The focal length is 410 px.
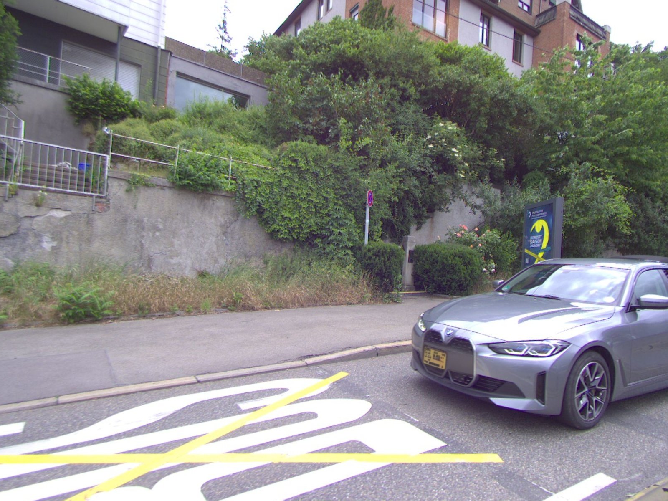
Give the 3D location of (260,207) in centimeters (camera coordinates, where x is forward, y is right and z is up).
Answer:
(1041, -186, 106)

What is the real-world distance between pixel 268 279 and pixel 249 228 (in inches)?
55.9

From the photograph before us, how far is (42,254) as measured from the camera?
788 cm

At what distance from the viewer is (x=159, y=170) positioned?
10.4 meters

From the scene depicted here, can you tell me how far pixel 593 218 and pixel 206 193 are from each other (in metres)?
11.3

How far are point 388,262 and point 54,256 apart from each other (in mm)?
7246

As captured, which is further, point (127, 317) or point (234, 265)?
point (234, 265)

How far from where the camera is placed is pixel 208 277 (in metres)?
9.36

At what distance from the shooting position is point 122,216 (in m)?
8.72

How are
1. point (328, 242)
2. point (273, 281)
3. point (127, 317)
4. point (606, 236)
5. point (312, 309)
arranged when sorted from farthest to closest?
1. point (606, 236)
2. point (328, 242)
3. point (273, 281)
4. point (312, 309)
5. point (127, 317)

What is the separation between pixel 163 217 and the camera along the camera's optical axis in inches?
362

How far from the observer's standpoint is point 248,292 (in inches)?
341

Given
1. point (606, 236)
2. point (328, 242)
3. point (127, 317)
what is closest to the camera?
point (127, 317)

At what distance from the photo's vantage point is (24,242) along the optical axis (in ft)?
25.4

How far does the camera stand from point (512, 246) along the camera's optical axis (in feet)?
42.9

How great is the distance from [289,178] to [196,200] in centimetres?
246

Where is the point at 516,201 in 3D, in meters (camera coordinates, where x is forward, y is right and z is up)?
(13.43, 5.89, 1.54)

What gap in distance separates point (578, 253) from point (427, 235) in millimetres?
5113

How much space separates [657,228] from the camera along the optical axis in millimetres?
15466

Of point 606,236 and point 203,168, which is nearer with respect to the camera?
point 203,168

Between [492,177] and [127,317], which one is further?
[492,177]

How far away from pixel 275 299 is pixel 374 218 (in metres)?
4.07

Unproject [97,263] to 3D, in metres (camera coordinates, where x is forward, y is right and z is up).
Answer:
(8.21, -4.79, -0.25)
